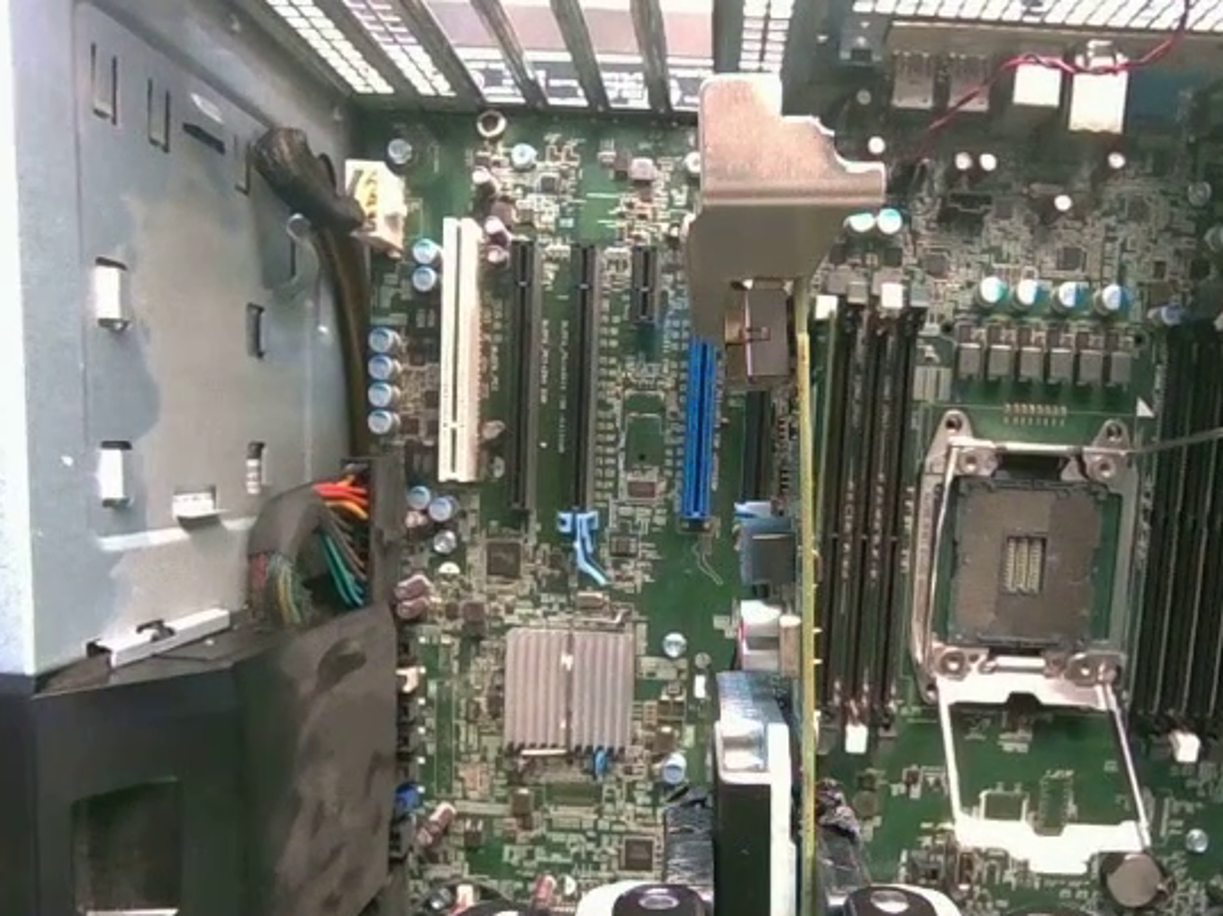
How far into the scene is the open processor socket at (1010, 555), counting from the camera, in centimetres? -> 31.3 centimetres
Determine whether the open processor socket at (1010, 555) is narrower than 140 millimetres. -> yes
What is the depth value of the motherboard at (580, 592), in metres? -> 0.316 metres
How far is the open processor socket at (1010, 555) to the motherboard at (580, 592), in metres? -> 0.151 metres
